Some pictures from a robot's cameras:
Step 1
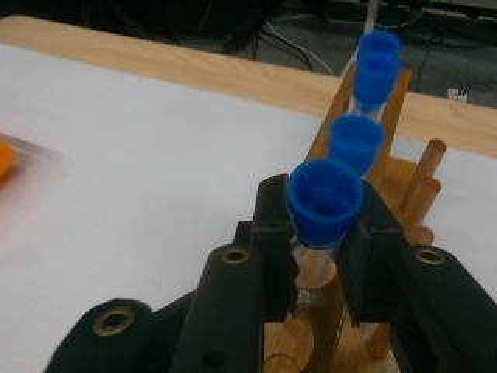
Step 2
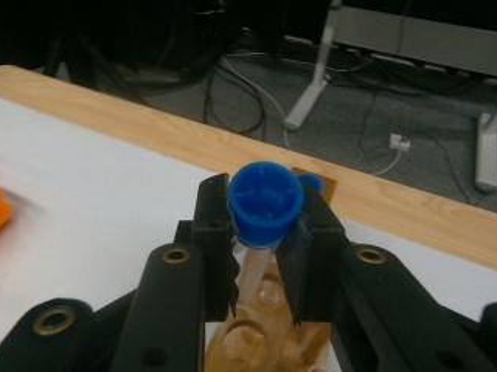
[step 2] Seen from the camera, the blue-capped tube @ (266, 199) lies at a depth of 9.0 centimetres.
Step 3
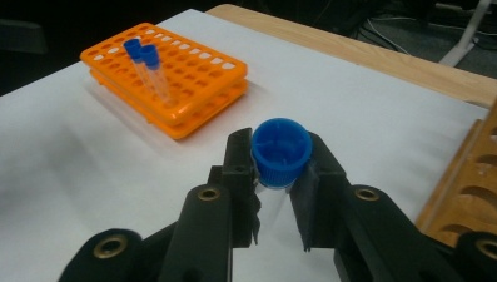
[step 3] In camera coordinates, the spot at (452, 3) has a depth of 169.4 centimetres.
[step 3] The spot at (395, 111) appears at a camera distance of 31.9 centimetres.
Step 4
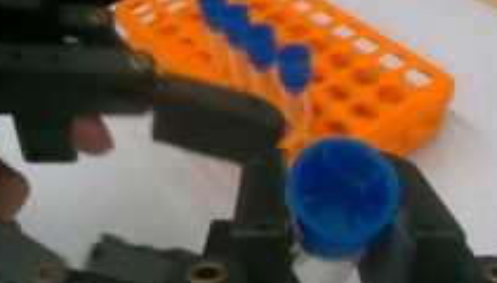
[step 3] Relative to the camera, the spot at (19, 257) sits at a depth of 24.4 centimetres.
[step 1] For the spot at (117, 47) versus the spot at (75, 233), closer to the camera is the spot at (75, 233).
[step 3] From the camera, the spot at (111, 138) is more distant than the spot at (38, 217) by 6.6 centimetres.
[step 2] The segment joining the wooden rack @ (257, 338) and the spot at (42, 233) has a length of 23.7 centimetres.
